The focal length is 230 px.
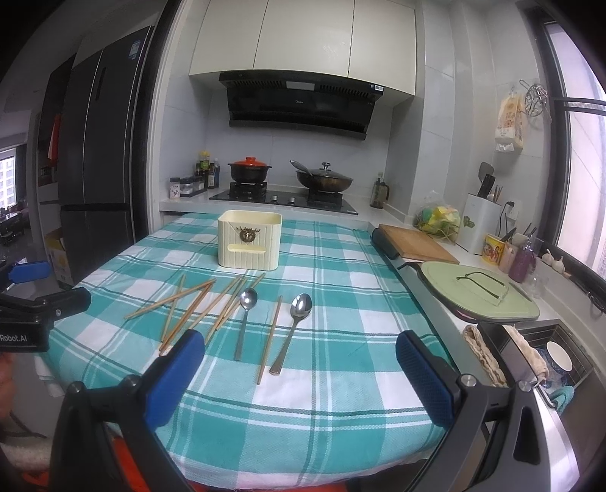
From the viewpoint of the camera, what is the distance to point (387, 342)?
389 millimetres

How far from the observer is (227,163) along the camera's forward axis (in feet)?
4.754

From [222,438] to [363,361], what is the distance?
24.2cm

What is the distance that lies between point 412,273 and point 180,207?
1.020 m

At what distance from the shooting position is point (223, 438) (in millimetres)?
201

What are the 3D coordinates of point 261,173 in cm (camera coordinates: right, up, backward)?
(-20.5, 48.6, -120.2)

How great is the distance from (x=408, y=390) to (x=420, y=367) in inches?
10.81

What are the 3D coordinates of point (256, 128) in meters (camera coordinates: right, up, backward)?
(-0.284, 0.890, -1.349)

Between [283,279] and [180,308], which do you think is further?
[283,279]

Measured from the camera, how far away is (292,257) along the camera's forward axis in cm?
69.3

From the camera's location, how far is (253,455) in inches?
7.41

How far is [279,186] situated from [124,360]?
1415 mm

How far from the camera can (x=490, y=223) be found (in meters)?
0.733

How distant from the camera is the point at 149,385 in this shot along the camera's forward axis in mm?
62

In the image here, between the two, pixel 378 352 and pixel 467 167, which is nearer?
pixel 378 352

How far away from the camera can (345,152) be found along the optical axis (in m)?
1.404

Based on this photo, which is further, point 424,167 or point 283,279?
point 424,167
